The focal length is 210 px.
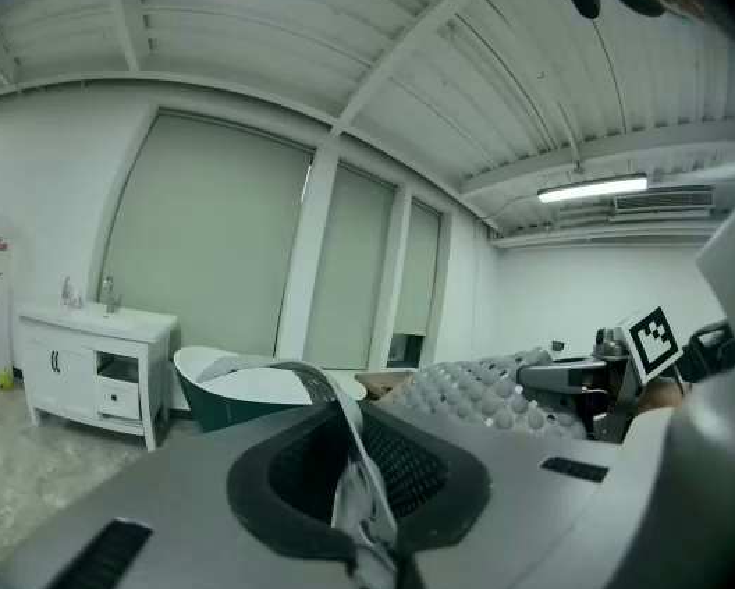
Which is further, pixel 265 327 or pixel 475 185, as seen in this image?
pixel 475 185

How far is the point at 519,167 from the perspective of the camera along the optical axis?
5.796ft

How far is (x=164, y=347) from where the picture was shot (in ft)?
3.451

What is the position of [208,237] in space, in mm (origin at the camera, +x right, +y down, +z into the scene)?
(-1233, -455, 1348)

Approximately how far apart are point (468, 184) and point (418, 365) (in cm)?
237.2

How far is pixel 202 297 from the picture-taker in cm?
134.9

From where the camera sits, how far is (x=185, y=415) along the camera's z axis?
3.762 feet

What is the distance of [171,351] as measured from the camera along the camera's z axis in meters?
1.213

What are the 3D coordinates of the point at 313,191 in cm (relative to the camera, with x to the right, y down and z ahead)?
(-45.4, -90.4, 168.9)

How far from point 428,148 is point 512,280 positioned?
245.6 cm

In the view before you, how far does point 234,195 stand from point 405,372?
2.232 meters

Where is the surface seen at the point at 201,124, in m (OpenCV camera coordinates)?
(-1.398, -1.498, 1.194)

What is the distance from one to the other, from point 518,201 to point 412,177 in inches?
61.83

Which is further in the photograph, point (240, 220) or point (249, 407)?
point (240, 220)

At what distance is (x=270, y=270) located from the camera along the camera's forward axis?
5.369 ft

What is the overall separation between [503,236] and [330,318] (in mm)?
3082

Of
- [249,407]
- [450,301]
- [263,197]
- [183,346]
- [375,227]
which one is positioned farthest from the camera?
[450,301]

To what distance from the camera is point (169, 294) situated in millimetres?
1203

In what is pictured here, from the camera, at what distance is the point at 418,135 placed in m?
1.804

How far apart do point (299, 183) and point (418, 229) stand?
150.5cm

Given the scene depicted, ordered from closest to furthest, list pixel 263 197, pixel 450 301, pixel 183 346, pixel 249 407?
pixel 249 407 → pixel 183 346 → pixel 263 197 → pixel 450 301

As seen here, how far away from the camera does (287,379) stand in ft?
4.854

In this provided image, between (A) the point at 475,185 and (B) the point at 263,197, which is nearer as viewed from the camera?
(B) the point at 263,197
